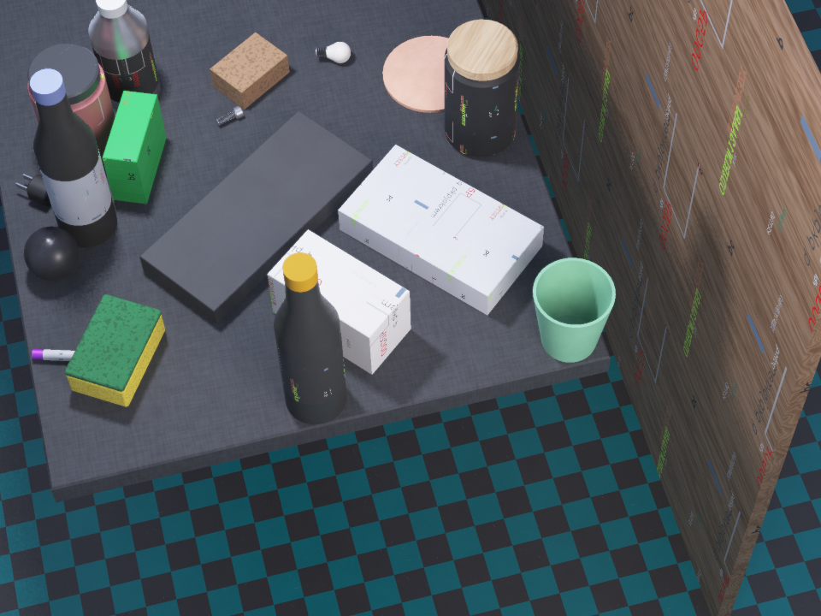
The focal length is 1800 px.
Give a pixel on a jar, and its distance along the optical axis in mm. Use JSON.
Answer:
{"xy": [481, 87], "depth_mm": 1793}

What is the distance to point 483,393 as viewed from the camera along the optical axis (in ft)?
5.782

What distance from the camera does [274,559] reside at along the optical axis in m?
2.529

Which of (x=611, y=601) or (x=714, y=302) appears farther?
(x=611, y=601)

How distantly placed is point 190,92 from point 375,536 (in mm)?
836

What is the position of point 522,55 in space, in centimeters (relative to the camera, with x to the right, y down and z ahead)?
(17.8, -40.0, 284.7)

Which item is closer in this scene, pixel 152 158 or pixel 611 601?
pixel 152 158

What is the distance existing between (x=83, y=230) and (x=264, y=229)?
18.3 cm

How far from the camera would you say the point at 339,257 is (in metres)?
1.747

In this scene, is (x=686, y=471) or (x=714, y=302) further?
(x=686, y=471)

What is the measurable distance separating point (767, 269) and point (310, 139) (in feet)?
1.646

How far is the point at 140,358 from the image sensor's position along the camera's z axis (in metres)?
1.741

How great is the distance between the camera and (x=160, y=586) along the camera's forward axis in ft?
8.237

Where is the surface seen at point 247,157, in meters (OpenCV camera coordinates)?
(-0.169, -0.156, 1.871)

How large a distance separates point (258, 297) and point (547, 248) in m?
0.298

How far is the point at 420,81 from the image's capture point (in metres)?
1.947

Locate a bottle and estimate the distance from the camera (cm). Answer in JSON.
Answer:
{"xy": [71, 164], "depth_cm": 172.8}

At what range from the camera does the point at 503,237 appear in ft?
5.902

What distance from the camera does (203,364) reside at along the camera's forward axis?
5.805ft
